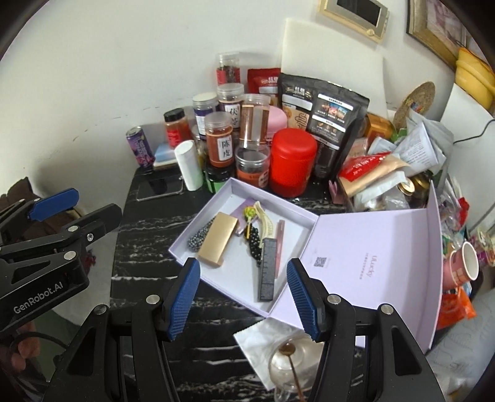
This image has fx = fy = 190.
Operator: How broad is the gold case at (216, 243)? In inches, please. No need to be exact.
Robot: For the gold case at (216, 243), the width is 2 in.
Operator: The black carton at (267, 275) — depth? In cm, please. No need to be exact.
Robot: Looking through the camera, the black carton at (267, 275) is about 33 cm away.
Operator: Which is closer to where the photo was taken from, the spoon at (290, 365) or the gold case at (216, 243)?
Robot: When the spoon at (290, 365) and the gold case at (216, 243) are compared by distance to the camera, the closer is the spoon.
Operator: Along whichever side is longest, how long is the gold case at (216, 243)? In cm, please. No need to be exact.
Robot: The span of the gold case at (216, 243) along its longest direction is 11 cm.
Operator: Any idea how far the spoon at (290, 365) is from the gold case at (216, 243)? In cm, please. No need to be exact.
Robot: Going straight from the spoon at (290, 365) to the gold case at (216, 243) covers 27 cm.
